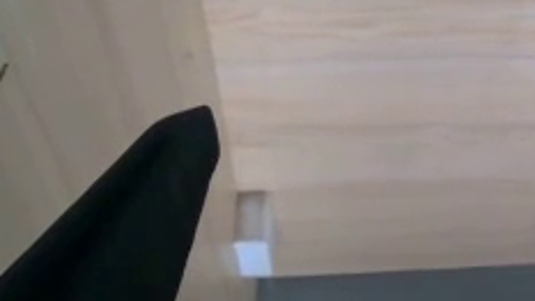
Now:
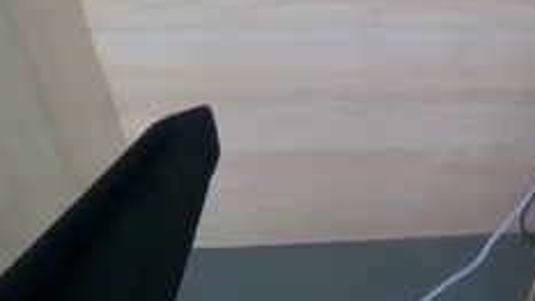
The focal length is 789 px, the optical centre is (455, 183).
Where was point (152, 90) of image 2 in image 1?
[269, 122]
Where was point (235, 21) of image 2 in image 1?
[363, 54]
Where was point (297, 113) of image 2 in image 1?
[411, 145]
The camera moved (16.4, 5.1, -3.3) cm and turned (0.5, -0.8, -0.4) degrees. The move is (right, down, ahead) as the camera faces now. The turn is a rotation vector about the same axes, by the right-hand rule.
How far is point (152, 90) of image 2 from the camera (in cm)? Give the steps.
Same point in image 1: (269, 122)
Lens distortion: small
With the camera's turn undone = (269, 122) rotated by (-0.5, 0.8, 0.4) degrees = (281, 128)
Disparity in x = 281 - 152 = 129 px
Pixels from centre = 281 - 455 = -174 px
Depth = (focal length × move right - pixels from centre × move ahead) / disparity = (789 × 16.4 - (-174) × (-3.3)) / 129 = (12939.6 - 574.2) / 129 = 12365.4 / 129 = 95.9 cm
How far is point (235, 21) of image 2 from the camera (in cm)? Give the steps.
Same point in image 1: (363, 54)
Lens distortion: small
With the camera's turn undone = (363, 54) rotated by (-0.5, 0.8, 0.4) degrees = (375, 61)
Disparity in x = 375 - 235 = 140 px
Pixels from centre = 375 - 455 = -80 px
Depth = (focal length × move right - pixels from centre × move ahead) / disparity = (789 × 16.4 - (-80) × (-3.3)) / 140 = (12939.6 - 264) / 140 = 12675.6 / 140 = 90.5 cm
